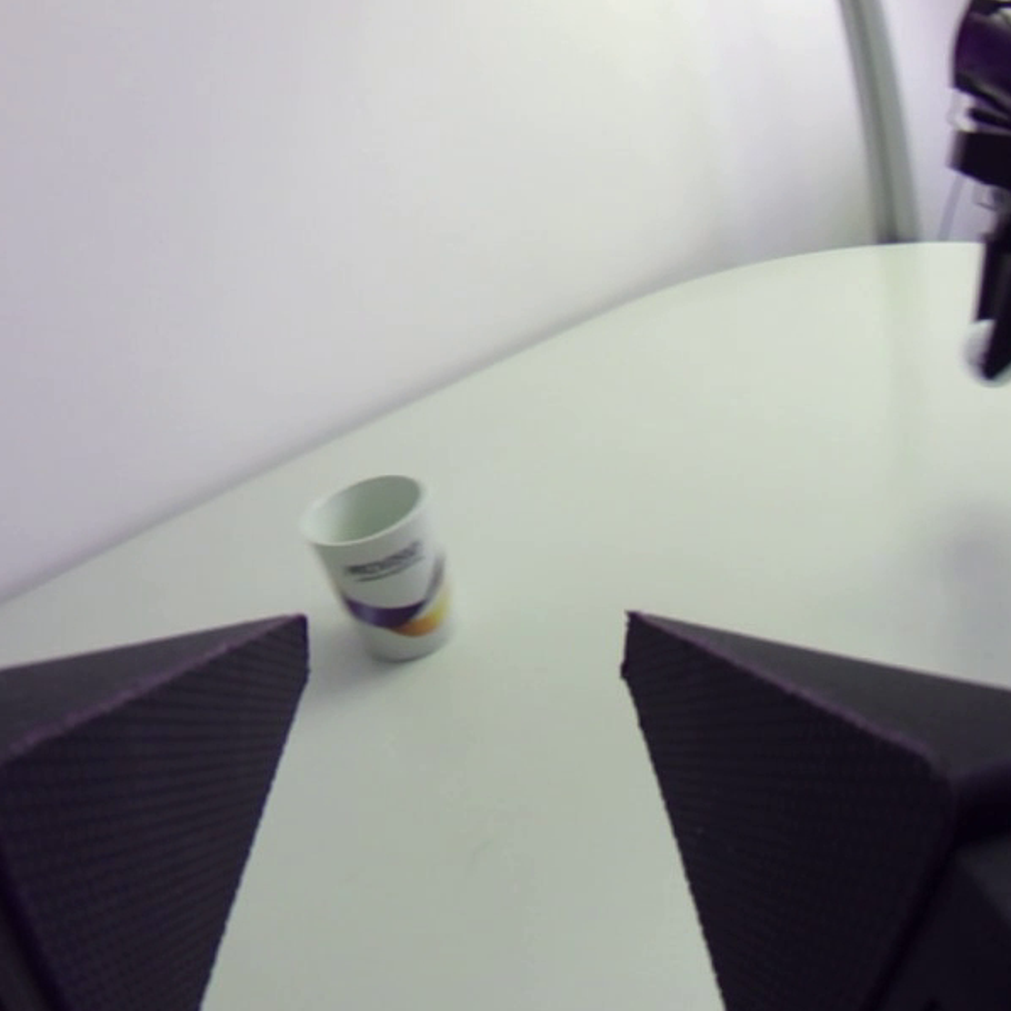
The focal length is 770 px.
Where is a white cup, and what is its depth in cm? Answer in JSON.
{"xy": [384, 551], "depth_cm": 44.5}
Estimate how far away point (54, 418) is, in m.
0.718
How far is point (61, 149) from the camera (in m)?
0.654
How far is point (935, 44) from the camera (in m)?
1.380
